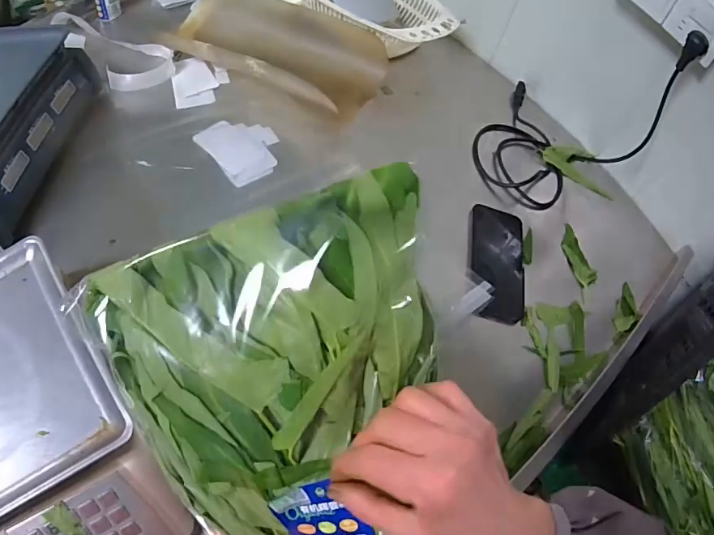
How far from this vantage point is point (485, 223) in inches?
26.83

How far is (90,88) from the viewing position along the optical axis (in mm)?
651

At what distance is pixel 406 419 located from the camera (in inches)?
10.15

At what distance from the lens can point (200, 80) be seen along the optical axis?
73.5 centimetres

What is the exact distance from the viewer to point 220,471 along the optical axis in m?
0.279

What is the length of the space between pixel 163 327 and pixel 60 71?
0.534 metres

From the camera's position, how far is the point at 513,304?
63.7 cm

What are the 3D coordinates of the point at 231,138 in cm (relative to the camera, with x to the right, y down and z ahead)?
(-17.0, -18.8, 67.7)

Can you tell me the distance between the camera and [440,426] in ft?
0.828

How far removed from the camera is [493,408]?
1015 millimetres

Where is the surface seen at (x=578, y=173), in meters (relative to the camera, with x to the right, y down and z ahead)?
(0.391, -0.175, 0.803)

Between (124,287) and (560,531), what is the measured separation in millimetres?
303

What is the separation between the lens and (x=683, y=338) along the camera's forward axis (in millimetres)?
536

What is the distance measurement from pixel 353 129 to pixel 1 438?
63.2 centimetres

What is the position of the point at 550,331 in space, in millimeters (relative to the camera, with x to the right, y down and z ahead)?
(262, 74, 629)
